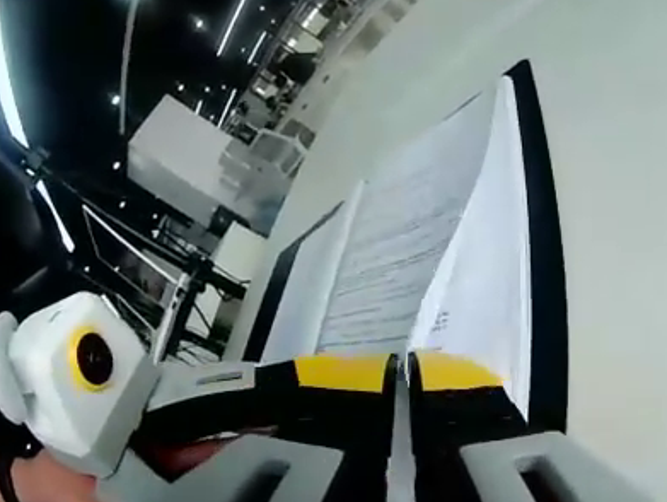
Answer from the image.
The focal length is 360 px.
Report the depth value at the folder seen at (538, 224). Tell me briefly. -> 0.15m.
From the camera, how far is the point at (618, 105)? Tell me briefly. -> About 0.12m from the camera.
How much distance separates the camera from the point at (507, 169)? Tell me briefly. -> Approximately 0.18m.
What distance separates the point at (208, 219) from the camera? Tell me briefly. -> Depth: 4.65m.
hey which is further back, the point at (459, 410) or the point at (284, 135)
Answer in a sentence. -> The point at (284, 135) is the more distant one.
